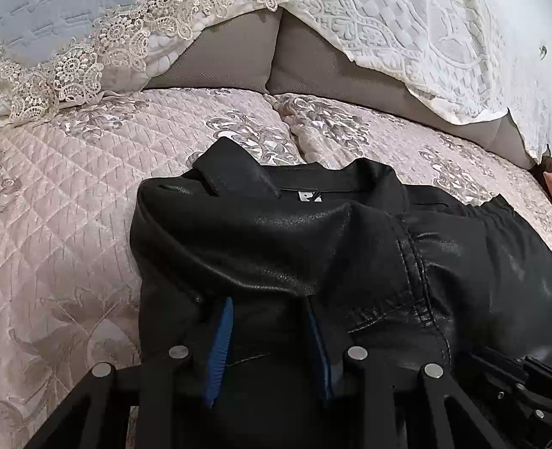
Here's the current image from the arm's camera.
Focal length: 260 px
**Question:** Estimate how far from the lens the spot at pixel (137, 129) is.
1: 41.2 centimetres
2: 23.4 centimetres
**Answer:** 2

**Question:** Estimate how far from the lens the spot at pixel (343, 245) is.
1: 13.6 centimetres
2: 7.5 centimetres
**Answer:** 1

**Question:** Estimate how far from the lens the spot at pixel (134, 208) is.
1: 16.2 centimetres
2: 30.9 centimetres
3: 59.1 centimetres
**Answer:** 1

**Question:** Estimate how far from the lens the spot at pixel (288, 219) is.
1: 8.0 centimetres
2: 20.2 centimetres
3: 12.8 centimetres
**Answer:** 3

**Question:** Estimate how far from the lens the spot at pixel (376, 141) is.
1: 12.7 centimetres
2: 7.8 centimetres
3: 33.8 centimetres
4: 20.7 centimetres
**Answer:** 3

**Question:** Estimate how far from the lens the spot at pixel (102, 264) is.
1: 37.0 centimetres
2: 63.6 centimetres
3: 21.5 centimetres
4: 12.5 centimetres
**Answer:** 4

